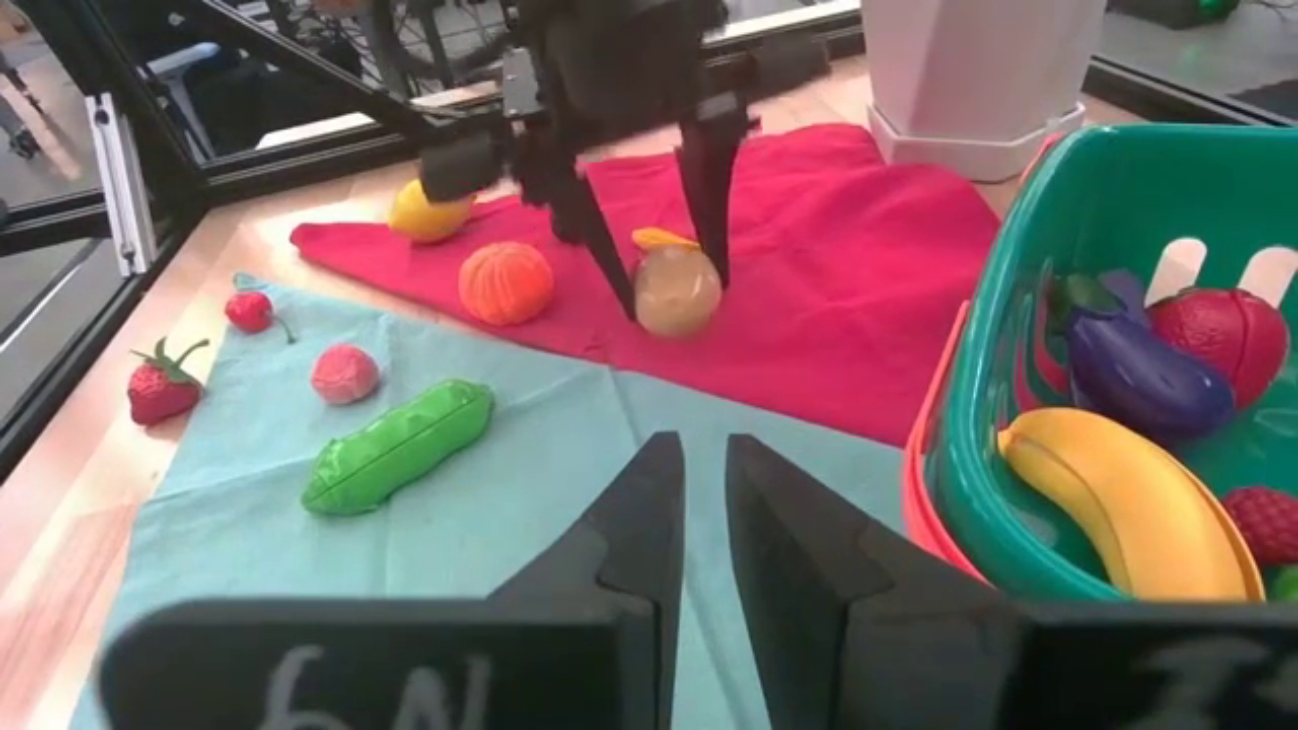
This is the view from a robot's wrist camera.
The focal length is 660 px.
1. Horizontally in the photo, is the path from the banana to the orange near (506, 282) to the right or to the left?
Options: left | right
left
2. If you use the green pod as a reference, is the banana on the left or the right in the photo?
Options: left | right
right
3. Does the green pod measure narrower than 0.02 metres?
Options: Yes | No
No
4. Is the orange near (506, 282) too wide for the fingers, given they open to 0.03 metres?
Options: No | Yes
Yes
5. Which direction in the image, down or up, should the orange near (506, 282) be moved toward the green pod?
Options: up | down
down
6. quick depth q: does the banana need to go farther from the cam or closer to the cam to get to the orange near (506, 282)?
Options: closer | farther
farther
